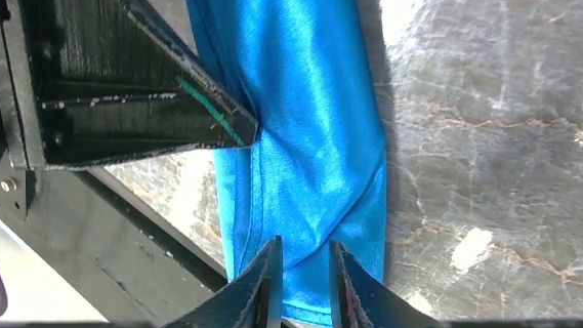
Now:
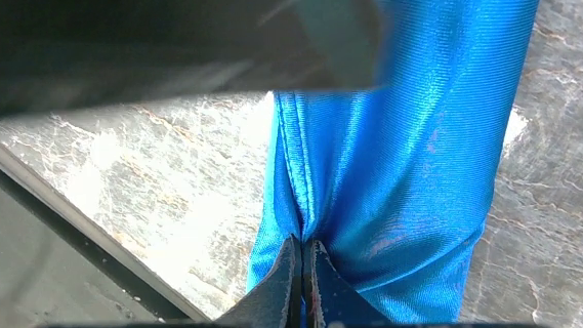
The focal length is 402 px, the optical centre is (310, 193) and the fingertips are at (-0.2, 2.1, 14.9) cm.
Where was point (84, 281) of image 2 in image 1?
[117, 228]
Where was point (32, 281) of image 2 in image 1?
[85, 232]
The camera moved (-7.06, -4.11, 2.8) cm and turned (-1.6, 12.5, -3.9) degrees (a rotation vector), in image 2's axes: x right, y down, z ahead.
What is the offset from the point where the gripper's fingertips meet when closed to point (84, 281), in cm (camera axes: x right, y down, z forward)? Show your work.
Match in image 1: (117, 228)
Lens distortion: small
With the camera's turn undone = (117, 228) rotated by (1.6, -12.5, 3.9) degrees = (-7, 203)
Disparity in x = -7 - 84 = -91 px
Pixels from centre = -7 - 310 = -317 px
Depth = (focal length * move right - pixels from centre * move ahead) / disparity = (402 * (-7.06) - (-317) * 2.8) / (-91) = (-2838.12 - (-887.6)) / (-91) = -1950.52 / (-91) = 21.4 cm
Right of the camera ≈ -12.2 cm
Down from the camera ≈ 4.7 cm
Offset = (right, down, depth) - fingertips = (-12.2, 4.7, 21.4) - (-0.2, 2.1, 14.9) = (-12.0, 2.6, 6.5) cm
Between the fingers? no
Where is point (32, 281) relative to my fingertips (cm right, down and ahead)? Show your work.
Match in image 1: (85, 232)
Lens distortion: small
With the camera's turn undone = (85, 232) rotated by (1.6, -12.5, 3.9) degrees = (-50, 205)
Disparity in x = -50 - 32 = -82 px
Pixels from centre = -50 - 310 = -360 px
Depth = (focal length * move right - pixels from centre * move ahead) / disparity = (402 * (-7.06) - (-360) * 2.8) / (-82) = (-2838.12 - (-1008)) / (-82) = -1830.12 / (-82) = 22.3 cm
Right of the camera ≈ -15.7 cm
Down from the camera ≈ 4.9 cm
Offset = (right, down, depth) - fingertips = (-15.7, 4.9, 22.3) - (-0.2, 2.1, 14.9) = (-15.5, 2.8, 7.4) cm
Between the fingers? no
